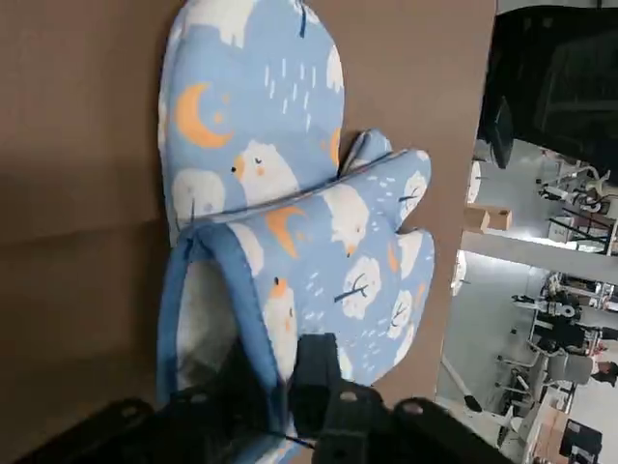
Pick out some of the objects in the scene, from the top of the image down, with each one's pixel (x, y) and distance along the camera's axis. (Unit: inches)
1. cardboard box: [499, 217], 78.6 in
2. gray chair: [545, 369], 180.4 in
3. cardboard box: [553, 425], 77.5 in

